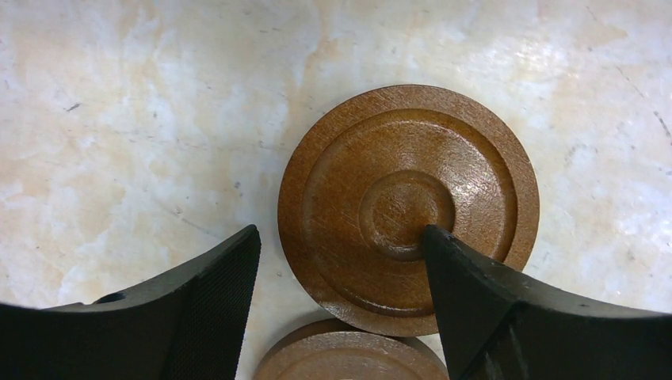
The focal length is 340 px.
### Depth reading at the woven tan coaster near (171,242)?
not in view

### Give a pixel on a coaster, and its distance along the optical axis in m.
(408,182), 0.147 m

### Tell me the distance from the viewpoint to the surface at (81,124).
approx. 0.159 m

